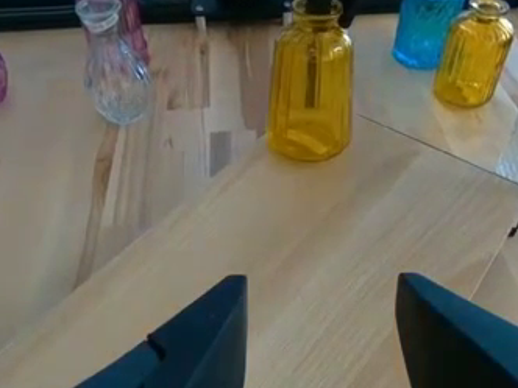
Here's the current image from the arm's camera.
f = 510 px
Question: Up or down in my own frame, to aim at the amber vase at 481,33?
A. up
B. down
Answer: A

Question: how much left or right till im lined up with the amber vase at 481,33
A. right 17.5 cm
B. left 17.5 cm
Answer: A

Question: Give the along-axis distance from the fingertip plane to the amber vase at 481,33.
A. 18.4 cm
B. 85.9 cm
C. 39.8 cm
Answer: C

